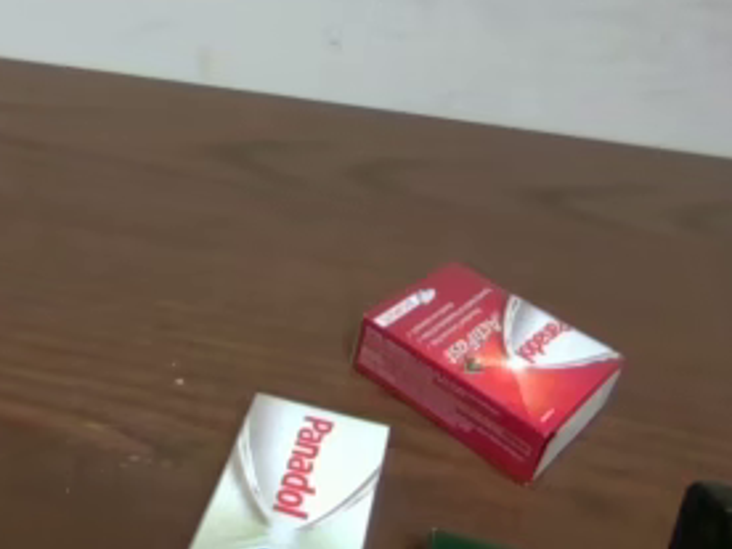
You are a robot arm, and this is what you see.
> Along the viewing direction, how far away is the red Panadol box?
about 34.3 cm
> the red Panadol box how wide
about 8.8 cm
